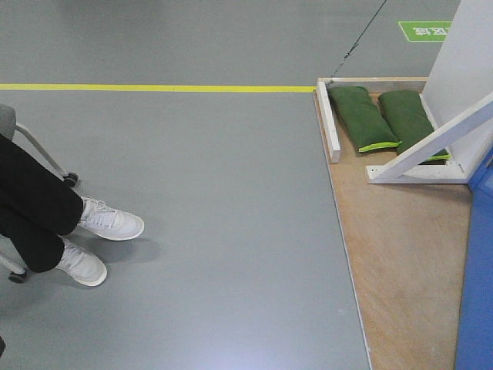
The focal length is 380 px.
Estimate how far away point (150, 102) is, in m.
2.070
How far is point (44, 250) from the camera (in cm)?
119.5
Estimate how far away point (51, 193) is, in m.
1.164
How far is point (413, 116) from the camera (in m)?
1.826
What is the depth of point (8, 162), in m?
0.990
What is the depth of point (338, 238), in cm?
149.7
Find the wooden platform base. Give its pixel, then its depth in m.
(408, 240), 1.470 m
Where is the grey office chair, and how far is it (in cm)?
(9, 128), 128.5 cm
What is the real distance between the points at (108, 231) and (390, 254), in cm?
104.4
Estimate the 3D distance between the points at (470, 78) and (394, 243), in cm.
75.2
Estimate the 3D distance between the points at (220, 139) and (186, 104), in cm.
32.4
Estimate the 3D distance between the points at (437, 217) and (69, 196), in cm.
137.8
